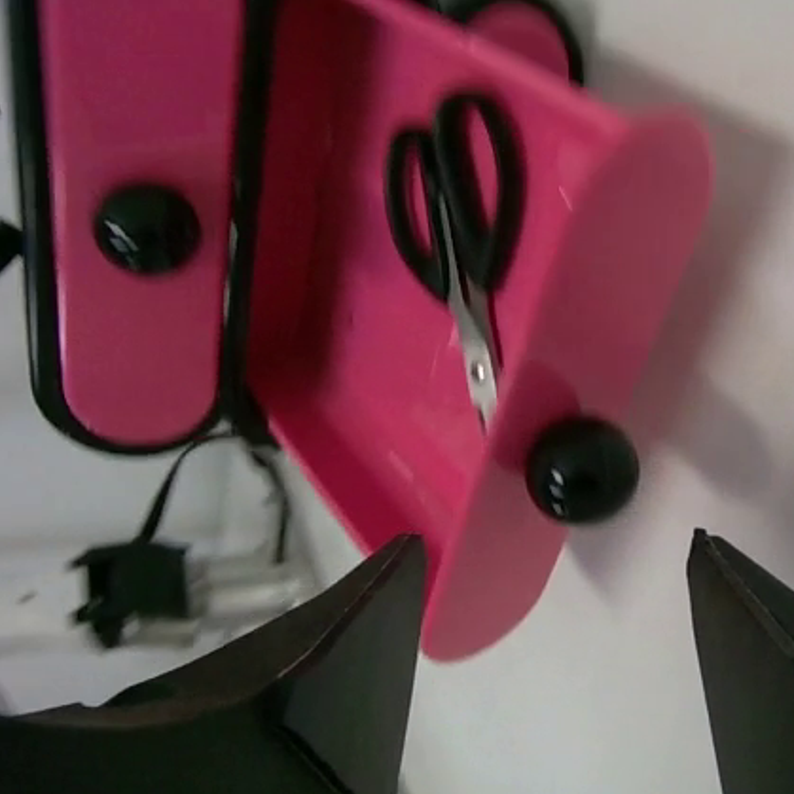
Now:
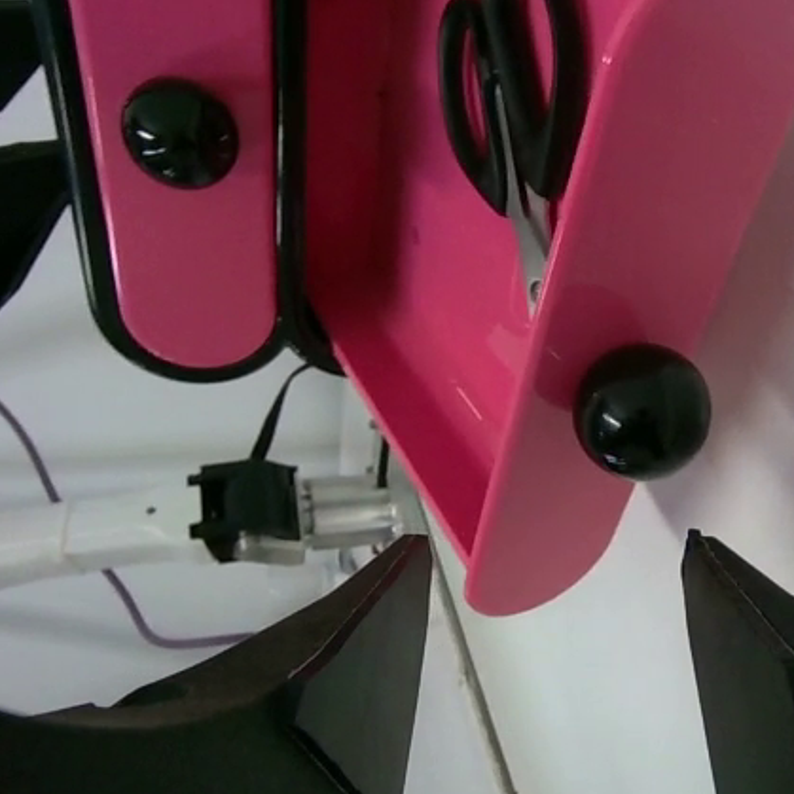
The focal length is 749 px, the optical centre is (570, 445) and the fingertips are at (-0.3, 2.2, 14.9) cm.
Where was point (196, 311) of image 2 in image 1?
[139, 388]
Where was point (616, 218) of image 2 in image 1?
[569, 317]
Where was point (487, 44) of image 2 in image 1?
[435, 165]
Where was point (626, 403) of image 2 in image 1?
[571, 462]
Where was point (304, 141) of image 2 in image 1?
[255, 235]
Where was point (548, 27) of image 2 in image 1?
[491, 156]
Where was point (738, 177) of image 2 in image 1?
[661, 287]
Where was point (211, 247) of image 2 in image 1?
[160, 329]
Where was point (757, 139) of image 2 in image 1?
[675, 259]
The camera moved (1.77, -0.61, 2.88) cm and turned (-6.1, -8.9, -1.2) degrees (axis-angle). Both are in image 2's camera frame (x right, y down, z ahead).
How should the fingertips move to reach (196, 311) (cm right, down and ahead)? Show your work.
Match in image 1: (139, 388)
Lens distortion: small
Corrected for the turn = (139, 388) rotated by (6.1, 8.9, 1.2) degrees = (280, 306)
Shift in x = 280 - 196 = 84 px
Pixels from centre = 280 - 570 = -290 px
Depth = (focal length × move right - pixels from centre × move ahead) / shift = (749 × 1.77 - (-290) × 2.88) / 84 = (1325.73 - (-835.2)) / 84 = 2160.93 / 84 = 25.7 cm
Right of the camera ≈ -13.0 cm
Down from the camera ≈ -4.6 cm
Offset = (right, down, depth) - fingertips = (-13.0, -4.6, 25.7) - (-0.3, 2.2, 14.9) = (-12.7, -6.8, 10.8) cm
Between the fingers? no
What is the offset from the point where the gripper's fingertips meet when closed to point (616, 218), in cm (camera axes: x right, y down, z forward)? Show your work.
Match in image 1: (569, 317)
Lens distortion: small
Corrected for the turn = (569, 317) rotated by (6.1, 8.9, 1.2) degrees = (691, 232)
Shift in x = 691 - 616 = 75 px
Pixels from centre = 691 - 570 = 121 px
Depth = (focal length × move right - pixels from centre × move ahead) / shift = (749 × 1.77 - 121 × 2.88) / 75 = (1325.73 - 348.48) / 75 = 977.25 / 75 = 13.0 cm
Right of the camera = (x - centre x) × depth / focal length = (616 - 570) × 13.0 / 749 = 0.8 cm
Down from the camera = (y - centre y) × depth / focal length = (218 - 445) × 13.0 / 749 = -3.9 cm
Offset = (right, down, depth) - fingertips = (0.8, -3.9, 13.0) - (-0.3, 2.2, 14.9) = (1.1, -6.1, -1.9) cm
Between the fingers? no
